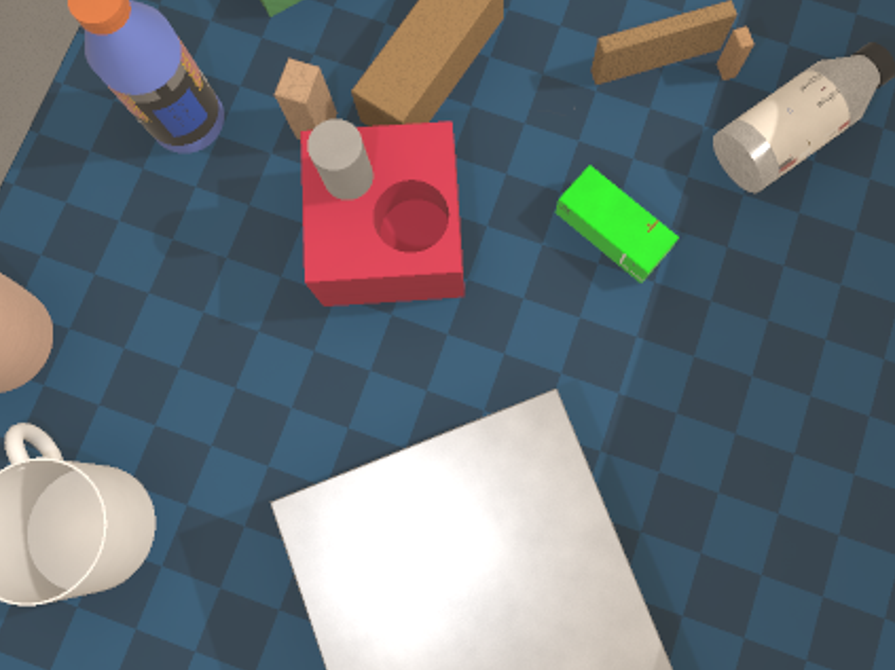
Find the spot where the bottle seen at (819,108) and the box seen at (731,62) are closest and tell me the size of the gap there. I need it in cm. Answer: 3 centimetres
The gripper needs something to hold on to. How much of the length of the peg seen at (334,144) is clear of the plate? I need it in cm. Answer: 5 centimetres
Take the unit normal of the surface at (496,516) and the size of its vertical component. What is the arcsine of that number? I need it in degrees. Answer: 90°
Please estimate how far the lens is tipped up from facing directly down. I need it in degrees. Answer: 11°
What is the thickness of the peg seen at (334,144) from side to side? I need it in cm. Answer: 3 centimetres
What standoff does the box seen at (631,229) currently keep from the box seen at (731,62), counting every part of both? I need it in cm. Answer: 12 centimetres
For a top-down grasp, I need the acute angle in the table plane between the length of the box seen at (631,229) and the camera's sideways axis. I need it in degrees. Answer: 42°
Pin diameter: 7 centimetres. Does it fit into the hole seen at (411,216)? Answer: no
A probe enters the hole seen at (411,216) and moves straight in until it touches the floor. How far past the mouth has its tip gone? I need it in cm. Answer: 4 centimetres
